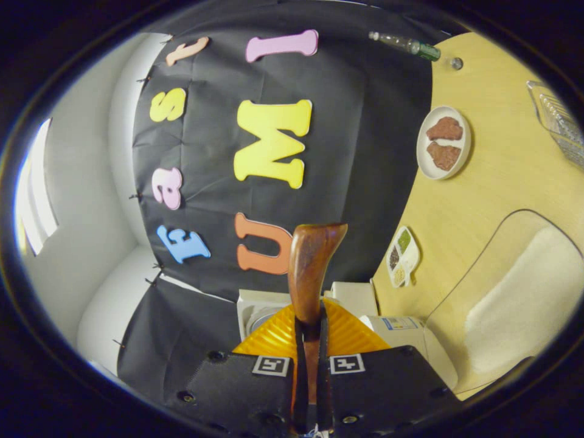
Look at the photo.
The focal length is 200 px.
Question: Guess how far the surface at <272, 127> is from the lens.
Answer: Approx. 0.628 metres.

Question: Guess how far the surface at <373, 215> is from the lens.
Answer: Approx. 0.662 metres.

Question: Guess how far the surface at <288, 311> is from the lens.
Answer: Approx. 0.117 metres.

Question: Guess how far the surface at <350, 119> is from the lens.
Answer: Approx. 0.537 metres.

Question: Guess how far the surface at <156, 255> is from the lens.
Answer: Approx. 0.857 metres.

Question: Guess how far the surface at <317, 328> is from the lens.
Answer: Approx. 0.104 metres.

